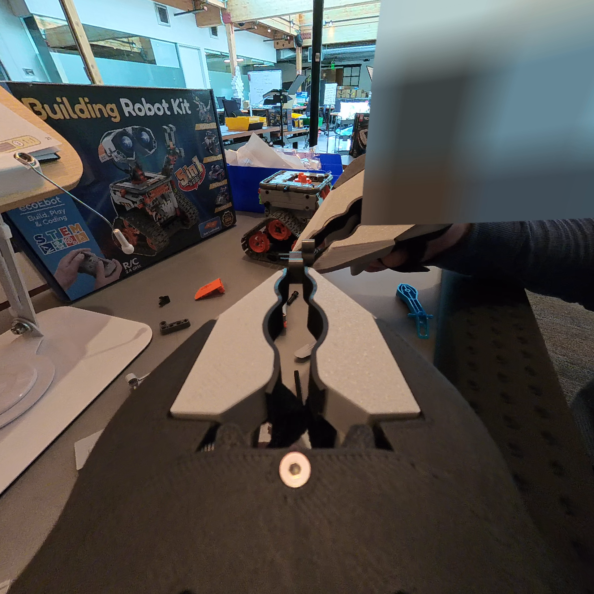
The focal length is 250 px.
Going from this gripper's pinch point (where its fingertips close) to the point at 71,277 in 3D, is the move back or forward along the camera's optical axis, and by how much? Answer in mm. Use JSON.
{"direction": "forward", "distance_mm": 168}

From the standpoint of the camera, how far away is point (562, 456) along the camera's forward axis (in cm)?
16.9

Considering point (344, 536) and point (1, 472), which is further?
point (1, 472)

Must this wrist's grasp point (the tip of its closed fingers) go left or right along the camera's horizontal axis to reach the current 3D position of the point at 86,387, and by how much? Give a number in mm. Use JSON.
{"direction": "left", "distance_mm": 194}

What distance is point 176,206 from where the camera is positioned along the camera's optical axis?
0.408 meters

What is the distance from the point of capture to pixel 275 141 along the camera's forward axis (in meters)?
2.968

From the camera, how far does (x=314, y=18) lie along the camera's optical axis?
1.159 m

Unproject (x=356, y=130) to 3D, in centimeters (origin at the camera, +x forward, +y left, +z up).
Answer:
(173.3, -41.6, 116.0)

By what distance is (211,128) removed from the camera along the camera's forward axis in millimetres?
421

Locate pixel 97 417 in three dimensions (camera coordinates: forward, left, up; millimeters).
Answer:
(211, 169, -102)

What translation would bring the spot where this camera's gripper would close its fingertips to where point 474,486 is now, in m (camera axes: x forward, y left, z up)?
(-0.101, -0.036, -0.054)

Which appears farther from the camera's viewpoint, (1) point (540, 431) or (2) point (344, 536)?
(1) point (540, 431)

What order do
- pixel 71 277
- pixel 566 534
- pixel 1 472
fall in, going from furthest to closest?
pixel 71 277 > pixel 1 472 > pixel 566 534

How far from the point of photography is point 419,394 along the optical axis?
0.222ft

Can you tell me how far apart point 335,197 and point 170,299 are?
0.263 m

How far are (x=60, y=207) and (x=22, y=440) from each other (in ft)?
0.803

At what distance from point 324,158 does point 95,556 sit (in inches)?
29.69

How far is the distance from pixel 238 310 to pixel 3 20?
7685 millimetres

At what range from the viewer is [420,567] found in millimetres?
38

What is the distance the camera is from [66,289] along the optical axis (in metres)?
0.319

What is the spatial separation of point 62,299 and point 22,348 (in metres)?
0.082

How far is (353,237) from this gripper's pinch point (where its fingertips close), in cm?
5.0

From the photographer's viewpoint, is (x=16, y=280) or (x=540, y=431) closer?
(x=540, y=431)

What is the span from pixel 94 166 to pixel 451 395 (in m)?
0.419

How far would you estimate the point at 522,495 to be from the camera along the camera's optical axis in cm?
15.2

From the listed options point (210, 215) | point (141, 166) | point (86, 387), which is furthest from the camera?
point (210, 215)

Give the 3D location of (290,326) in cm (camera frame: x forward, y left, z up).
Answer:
(29.6, 0.7, -3.6)
